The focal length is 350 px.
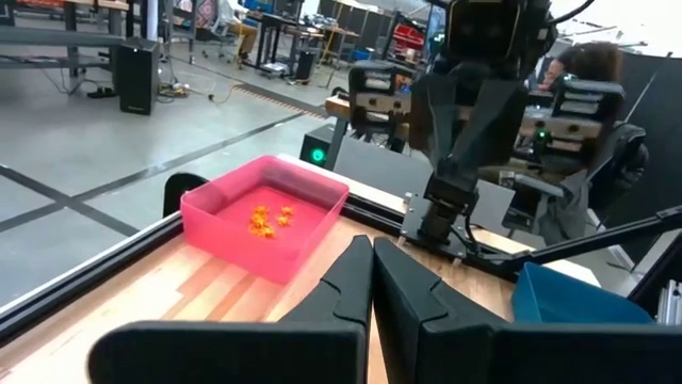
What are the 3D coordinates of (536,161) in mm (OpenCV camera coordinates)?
(142, -24, 252)

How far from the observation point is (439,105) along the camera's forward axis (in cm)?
22.7

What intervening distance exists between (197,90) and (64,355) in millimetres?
4447

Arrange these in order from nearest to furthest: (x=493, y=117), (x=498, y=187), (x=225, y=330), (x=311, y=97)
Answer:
(x=225, y=330) → (x=493, y=117) → (x=498, y=187) → (x=311, y=97)

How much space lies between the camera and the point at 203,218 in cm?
46.0

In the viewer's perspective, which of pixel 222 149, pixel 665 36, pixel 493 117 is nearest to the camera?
pixel 493 117

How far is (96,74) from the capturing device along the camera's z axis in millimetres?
3544

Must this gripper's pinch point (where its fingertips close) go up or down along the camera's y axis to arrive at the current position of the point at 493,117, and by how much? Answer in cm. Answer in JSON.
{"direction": "up", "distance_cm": 6.7}

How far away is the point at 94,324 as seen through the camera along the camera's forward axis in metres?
0.35

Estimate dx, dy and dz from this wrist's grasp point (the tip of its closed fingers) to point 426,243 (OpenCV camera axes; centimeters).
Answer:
(14.4, 7.1, 52.7)

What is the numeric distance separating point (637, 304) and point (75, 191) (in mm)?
2411

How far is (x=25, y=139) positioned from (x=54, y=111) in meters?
0.59

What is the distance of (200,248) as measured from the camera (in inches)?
19.22

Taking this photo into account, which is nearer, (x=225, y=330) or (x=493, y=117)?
(x=225, y=330)

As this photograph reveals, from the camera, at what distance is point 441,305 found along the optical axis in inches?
2.50

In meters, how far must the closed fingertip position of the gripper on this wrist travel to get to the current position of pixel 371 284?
0.04

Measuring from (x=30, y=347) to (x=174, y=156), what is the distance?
254.2cm

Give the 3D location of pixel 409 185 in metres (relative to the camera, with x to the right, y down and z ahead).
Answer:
(0.310, -0.045, 1.611)

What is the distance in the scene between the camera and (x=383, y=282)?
0.269ft

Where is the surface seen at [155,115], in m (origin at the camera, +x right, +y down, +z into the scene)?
(-1.770, -0.744, 3.228)

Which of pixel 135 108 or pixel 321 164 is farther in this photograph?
pixel 135 108

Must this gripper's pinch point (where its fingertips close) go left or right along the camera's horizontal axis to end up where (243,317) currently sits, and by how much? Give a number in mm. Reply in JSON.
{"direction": "left", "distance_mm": 128}

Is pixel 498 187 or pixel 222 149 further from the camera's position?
pixel 222 149

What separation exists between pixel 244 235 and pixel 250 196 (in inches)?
8.38

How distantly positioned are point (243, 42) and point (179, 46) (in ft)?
3.59

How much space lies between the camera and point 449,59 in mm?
255

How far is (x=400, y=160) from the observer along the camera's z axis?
1593mm
